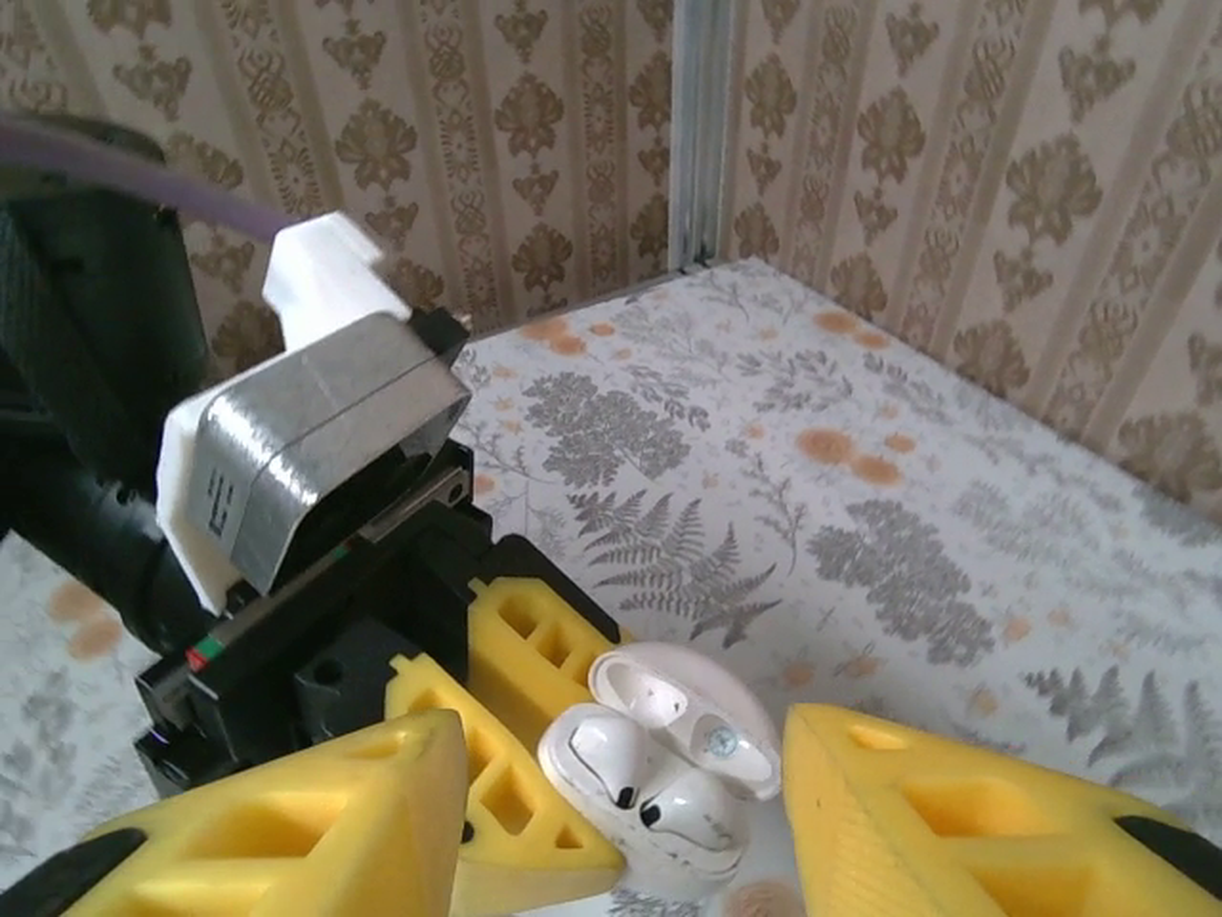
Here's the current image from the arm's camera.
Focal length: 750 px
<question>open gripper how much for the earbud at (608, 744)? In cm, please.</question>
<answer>around 1.3 cm</answer>
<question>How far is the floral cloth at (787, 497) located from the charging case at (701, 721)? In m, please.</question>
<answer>around 0.358 m</answer>
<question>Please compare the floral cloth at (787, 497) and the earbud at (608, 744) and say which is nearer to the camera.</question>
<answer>the earbud</answer>
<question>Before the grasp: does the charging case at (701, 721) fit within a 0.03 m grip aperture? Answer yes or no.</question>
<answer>no</answer>
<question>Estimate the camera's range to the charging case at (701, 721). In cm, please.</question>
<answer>around 16.3 cm</answer>
